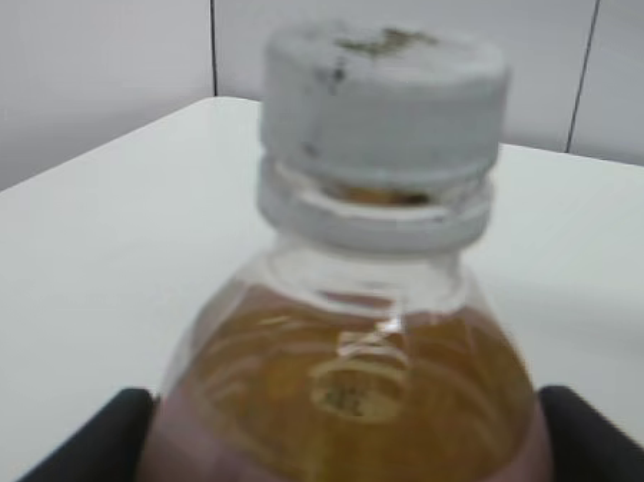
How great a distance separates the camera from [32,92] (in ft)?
1.999

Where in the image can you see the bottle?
[349,456]

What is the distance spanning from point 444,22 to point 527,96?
103 millimetres

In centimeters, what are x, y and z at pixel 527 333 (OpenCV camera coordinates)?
(11.6, 5.3, 39.9)

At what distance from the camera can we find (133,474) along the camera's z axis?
0.105 metres

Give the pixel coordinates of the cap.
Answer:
(384, 90)

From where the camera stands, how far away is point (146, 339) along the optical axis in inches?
15.30

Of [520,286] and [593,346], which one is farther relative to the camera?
[520,286]

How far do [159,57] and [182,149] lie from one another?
0.143 metres

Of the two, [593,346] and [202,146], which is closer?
[593,346]

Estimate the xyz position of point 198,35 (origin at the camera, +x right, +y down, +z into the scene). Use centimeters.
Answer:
(-13.3, -22.1, 75.7)

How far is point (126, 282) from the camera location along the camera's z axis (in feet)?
1.440

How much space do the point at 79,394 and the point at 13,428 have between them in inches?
1.30

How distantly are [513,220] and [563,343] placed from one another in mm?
150

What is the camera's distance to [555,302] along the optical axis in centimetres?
42.9

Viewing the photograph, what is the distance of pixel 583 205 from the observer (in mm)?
550

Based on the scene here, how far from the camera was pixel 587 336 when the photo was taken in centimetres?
39.9

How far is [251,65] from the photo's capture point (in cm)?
75.4

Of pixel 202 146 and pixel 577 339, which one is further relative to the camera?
pixel 202 146
